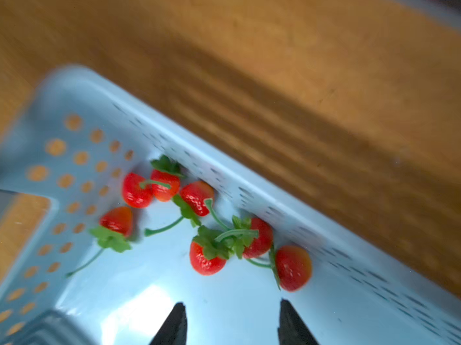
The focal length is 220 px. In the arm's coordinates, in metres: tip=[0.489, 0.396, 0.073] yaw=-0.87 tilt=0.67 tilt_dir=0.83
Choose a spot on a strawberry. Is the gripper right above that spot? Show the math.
Strawberry: pixel (167, 169)
Where the gripper would land: (233, 285)
Error right in the image ≈ -0.047 m
Error up in the image ≈ 0.075 m
Image right, in the arm's axes = (cos(yaw), sin(yaw)) = (cos(-0.87), sin(-0.87)) = (0.645, -0.764)
Image up, in the arm's axes = (-sin(yaw), cos(yaw)) = (0.764, 0.645)
Move = error right × image right + error up × image up = -0.047 × (0.645, -0.764) + 0.075 × (0.764, 0.645) = (0.027, 0.084) m
Goal = tip + move = (0.489, 0.396) + (0.027, 0.084) = (0.516, 0.480) m
Length of the move = √(0.027² + 0.084²) = 0.088 m
Lined up (within 0.02 m)? 0.088 ≥ 0.02, so no
